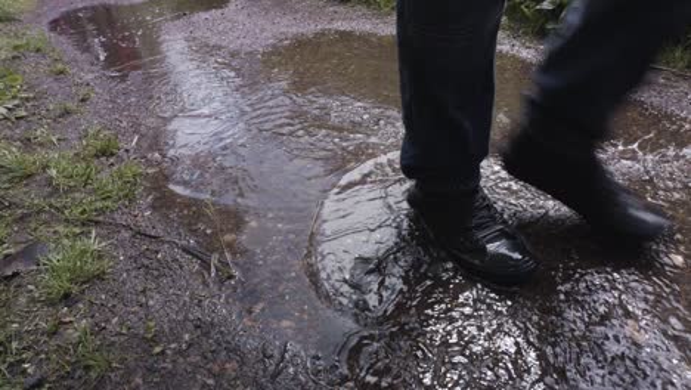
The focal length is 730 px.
### Give me the direct distance from the black leather shoe at x=583, y=188 to the surface at x=290, y=293. (Unit: inches)
~19.5 in

### What distance is the surface at x=290, y=293 from the camera at? (Unit: inches)
~46.3 in

### Determine the distance from the surface at x=39, y=281 to the grass tuft at x=73, y=266. (Unit: inches)
~2.3 in

### Let me know the depth of the shoe sole at x=471, y=266. (Unit: inches)
~45.7 in

### From where this photo was taken, how far away is the black leather shoe at x=583, y=188? (Unit: inches)
~45.4 in

### Next: the surface at x=662, y=8 or the grass tuft at x=73, y=266, which is closer to the camera?
the surface at x=662, y=8

